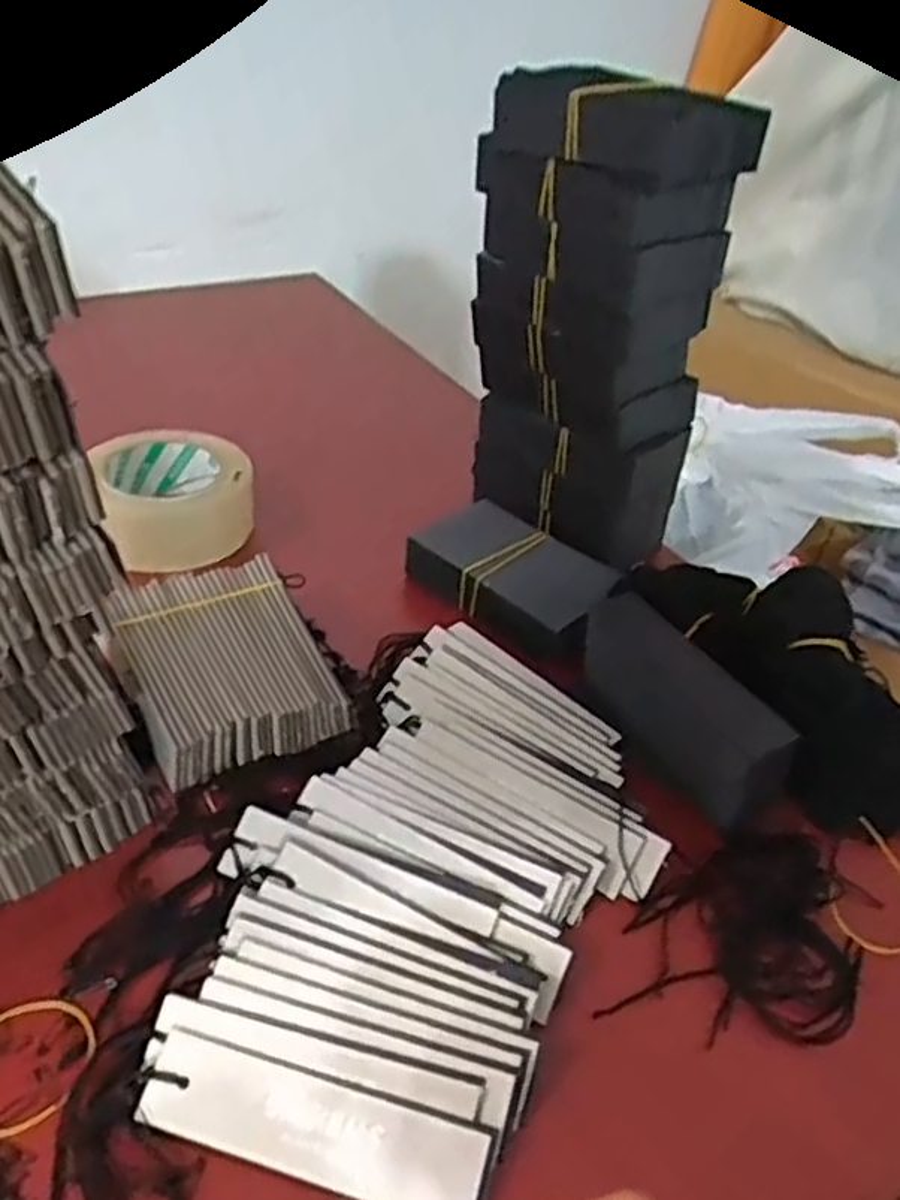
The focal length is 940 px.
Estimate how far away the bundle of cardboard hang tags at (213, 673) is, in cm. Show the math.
Edges: (185, 573), (255, 762)
Real size ≈ 11.2 cm
Size in the image = √((255 − 185)² + (762 − 573)²) = 202 px
Depth = focal length × real size ÷ size in the image = 940 × 11.2 ÷ 202 = 52.1 cm
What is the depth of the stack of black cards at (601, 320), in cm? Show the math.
Edges: (640, 76), (527, 525)
Real size ≈ 29.7 cm
Size in the image = √((640 − 527)² + (525 − 76)²) = 463 px
Depth = focal length × real size ÷ size in the image = 940 × 29.7 ÷ 463 = 60.3 cm
